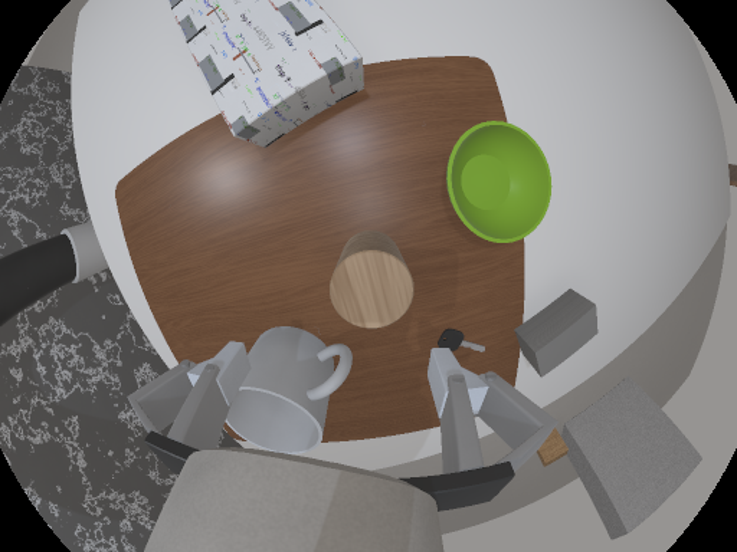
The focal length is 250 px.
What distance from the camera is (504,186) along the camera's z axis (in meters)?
0.19

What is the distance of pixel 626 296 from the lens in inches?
9.06

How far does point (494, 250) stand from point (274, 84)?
220 mm

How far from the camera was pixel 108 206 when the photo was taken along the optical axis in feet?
0.62

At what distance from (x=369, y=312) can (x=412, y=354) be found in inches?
4.81

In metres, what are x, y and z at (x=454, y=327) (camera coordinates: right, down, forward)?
(0.085, 0.050, 0.237)

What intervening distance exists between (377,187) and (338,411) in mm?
255

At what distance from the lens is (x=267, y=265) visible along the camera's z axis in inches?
8.50

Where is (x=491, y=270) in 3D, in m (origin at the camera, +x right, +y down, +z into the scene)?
(0.115, -0.005, 0.218)

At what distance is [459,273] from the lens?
21.9 centimetres

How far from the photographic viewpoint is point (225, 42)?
10.2cm

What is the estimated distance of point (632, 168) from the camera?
0.17 meters

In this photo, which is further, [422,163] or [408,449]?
[408,449]

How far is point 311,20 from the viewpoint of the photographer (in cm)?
10.1

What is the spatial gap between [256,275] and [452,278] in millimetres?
179

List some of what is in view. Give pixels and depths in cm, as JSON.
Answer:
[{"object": "block", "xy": [557, 331], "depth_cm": 19.6}, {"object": "key", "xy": [457, 341], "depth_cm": 23.9}, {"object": "cylinder", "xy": [372, 282], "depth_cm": 14.3}, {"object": "box", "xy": [269, 62], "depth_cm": 11.2}, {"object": "bowl", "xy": [498, 181], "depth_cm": 18.7}, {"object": "mug", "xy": [290, 378], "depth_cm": 17.3}]

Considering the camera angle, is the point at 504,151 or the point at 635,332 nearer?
the point at 504,151

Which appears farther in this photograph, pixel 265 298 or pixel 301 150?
pixel 265 298
